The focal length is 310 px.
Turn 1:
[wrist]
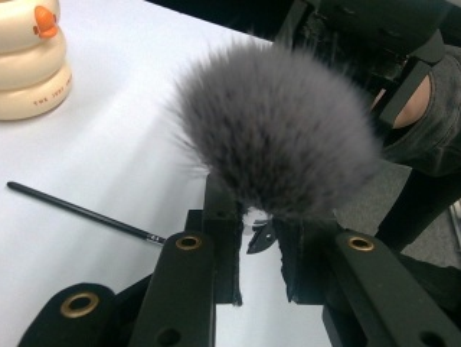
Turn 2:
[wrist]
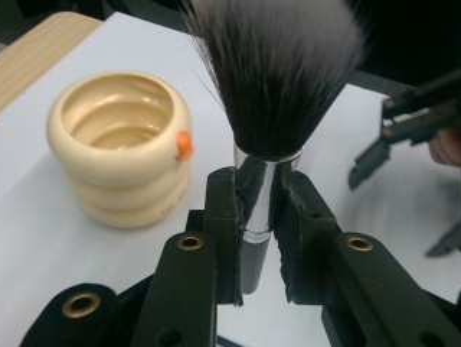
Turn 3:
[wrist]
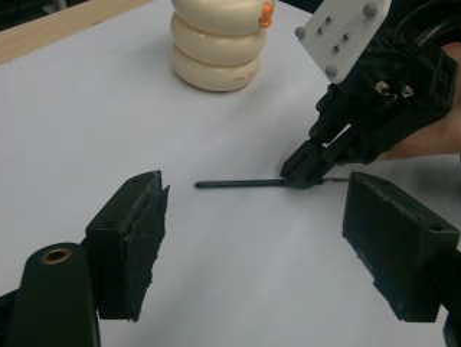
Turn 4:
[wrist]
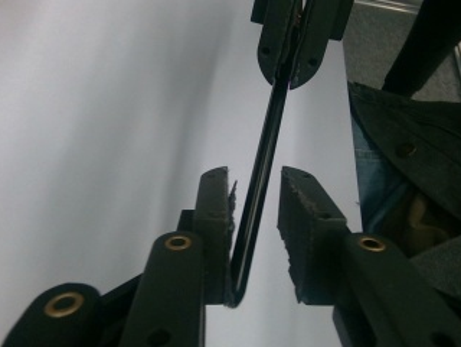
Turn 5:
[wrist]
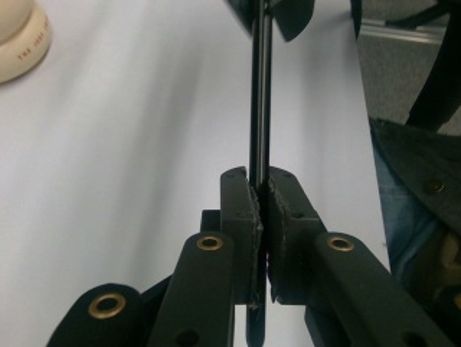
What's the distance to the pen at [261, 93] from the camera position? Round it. 10 cm
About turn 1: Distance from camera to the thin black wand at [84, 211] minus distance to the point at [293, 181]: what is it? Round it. 16 cm
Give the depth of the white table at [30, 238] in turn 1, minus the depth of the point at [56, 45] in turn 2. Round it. -22 cm
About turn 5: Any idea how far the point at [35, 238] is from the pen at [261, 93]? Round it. 18 cm
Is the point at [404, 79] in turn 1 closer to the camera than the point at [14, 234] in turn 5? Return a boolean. true
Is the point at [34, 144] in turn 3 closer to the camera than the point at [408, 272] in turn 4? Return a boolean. false
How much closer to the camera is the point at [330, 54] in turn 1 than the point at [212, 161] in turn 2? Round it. 19 cm
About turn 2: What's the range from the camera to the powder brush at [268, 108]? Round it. 7 cm
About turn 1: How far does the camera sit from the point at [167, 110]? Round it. 32 cm
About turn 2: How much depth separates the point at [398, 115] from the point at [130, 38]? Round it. 19 cm
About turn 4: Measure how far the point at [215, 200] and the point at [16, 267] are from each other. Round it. 15 cm
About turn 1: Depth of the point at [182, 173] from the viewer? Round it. 28 cm
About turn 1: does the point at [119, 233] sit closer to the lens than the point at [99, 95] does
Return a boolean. true
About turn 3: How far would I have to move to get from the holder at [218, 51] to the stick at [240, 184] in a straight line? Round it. 13 cm
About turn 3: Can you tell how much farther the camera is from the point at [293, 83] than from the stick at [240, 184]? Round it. 11 cm
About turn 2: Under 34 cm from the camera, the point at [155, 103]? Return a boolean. true
